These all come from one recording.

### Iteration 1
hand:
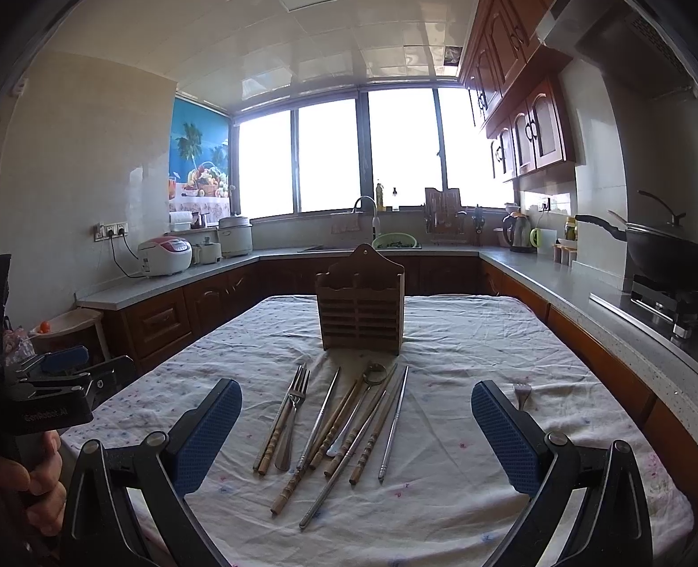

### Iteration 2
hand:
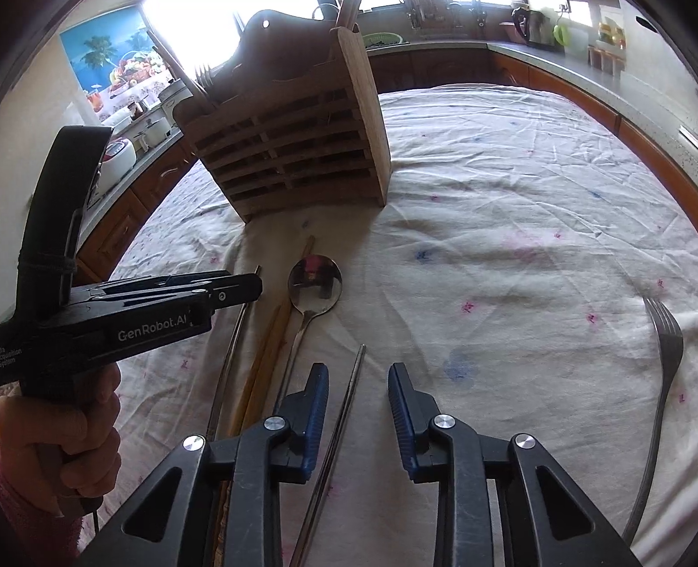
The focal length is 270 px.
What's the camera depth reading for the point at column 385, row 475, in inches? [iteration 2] 3.8
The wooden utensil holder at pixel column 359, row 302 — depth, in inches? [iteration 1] 18.3
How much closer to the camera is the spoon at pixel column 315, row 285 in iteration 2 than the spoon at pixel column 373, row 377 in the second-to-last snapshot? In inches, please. 8.8
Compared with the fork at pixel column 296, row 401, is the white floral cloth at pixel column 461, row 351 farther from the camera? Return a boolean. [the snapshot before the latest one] True
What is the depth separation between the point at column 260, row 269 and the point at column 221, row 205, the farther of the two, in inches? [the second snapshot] 3.8
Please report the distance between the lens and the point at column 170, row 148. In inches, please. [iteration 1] 64.7
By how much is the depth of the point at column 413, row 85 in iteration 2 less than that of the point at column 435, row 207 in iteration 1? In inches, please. 34.3
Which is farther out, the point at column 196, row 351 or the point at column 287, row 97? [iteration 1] point at column 287, row 97
